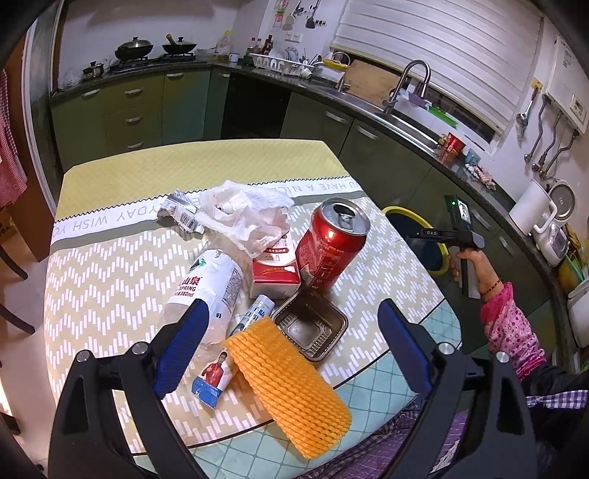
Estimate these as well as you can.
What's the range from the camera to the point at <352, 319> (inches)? 10.7 inches.
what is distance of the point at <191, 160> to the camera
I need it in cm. 39.4 centimetres.
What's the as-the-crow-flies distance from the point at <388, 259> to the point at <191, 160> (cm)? 41.2 centimetres.
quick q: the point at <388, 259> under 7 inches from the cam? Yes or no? No.
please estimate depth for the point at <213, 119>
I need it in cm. 158.4 centimetres.
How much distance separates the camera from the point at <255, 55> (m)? 1.301 metres.
